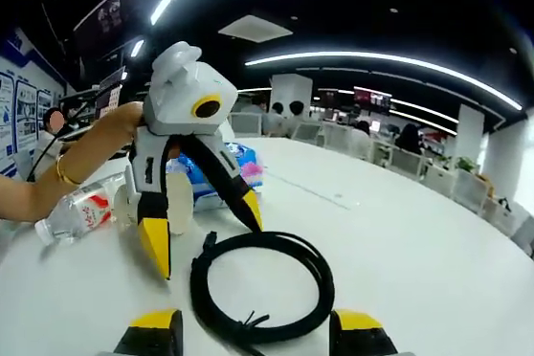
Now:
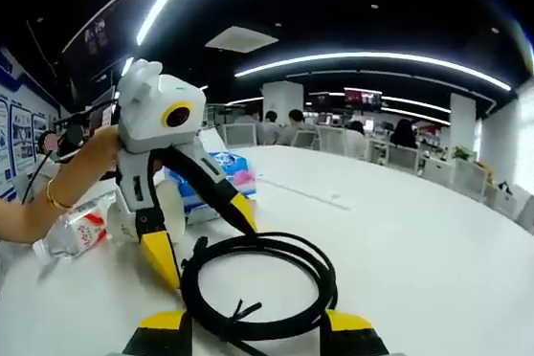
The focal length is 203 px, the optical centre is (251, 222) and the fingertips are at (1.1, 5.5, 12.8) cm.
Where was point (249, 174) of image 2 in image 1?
[256, 166]
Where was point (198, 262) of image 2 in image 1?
[207, 260]
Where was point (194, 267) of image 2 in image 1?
[204, 265]
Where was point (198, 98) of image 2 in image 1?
[230, 93]
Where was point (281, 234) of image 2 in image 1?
[287, 235]
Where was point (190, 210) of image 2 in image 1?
[199, 197]
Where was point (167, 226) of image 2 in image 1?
[169, 214]
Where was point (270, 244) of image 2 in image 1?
[275, 242]
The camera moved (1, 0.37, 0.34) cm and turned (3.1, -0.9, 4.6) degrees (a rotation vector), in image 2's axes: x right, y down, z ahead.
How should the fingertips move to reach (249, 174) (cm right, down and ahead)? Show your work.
Same point in image 1: (256, 166)
Lens distortion: small
Corrected for the turn = (256, 166) rotated by (-3.1, 0.9, -4.6) degrees = (255, 177)
Disparity in x = 255 - 249 = 6 px, too small to triangulate
Estimated depth ≈ 29.6 cm
Right of the camera = (x - centre x) * depth / focal length = (249 - 251) * 29.6 / 203 = -0.3 cm
Down from the camera = (y - centre y) * depth / focal length = (174 - 222) * 29.6 / 203 = -7.0 cm
From the fingertips = (right, down, depth) - fingertips = (-0.3, -7.0, 29.6) - (1.1, 5.5, 12.8) = (-1.4, -12.5, 16.8) cm
Between the fingers? no
